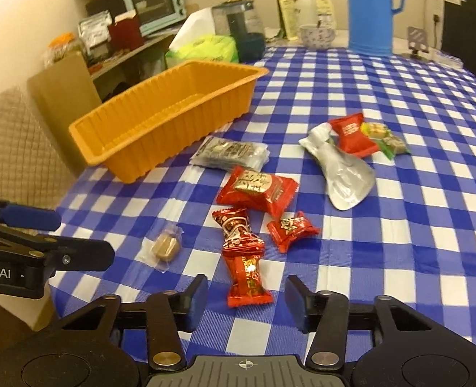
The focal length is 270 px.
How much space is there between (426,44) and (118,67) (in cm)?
137.6

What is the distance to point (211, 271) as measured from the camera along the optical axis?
0.22m

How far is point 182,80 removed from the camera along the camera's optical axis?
0.48 m

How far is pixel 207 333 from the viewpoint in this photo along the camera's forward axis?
179 millimetres

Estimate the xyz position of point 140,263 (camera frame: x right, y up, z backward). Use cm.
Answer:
(-9.0, -6.4, -23.3)

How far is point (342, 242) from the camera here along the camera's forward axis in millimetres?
216

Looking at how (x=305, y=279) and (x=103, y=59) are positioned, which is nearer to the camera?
(x=305, y=279)

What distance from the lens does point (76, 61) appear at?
2.291 ft

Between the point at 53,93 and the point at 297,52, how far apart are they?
0.89 meters

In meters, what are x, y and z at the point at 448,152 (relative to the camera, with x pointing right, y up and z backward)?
(0.278, 0.061, -0.275)

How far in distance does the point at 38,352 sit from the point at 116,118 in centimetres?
45.1

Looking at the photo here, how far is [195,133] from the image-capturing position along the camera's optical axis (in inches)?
13.98

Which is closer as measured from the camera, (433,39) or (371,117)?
(371,117)

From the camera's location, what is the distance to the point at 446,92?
403 mm

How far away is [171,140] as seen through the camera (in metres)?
0.33

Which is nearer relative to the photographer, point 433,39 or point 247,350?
point 247,350

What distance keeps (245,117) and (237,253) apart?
0.25m
